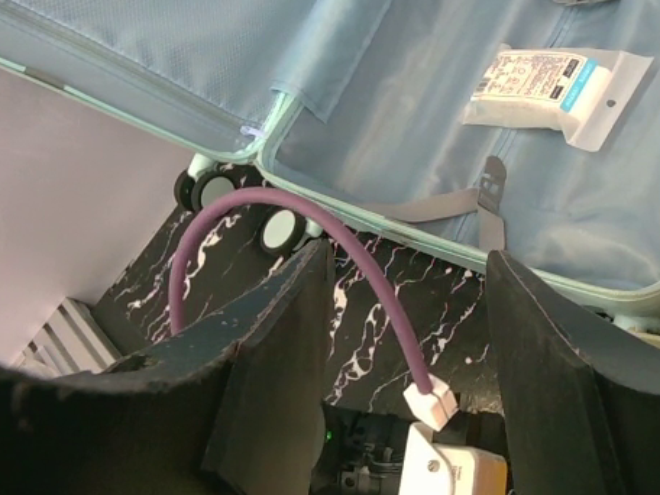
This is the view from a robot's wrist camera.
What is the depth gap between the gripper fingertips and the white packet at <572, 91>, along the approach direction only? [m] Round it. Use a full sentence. Measured along the approach axis, the fingertips are short of the white packet at <572, 91> by 0.32 meters.
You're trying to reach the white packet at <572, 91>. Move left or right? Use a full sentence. In this image, the white packet at <572, 91> sits on the gripper's right.
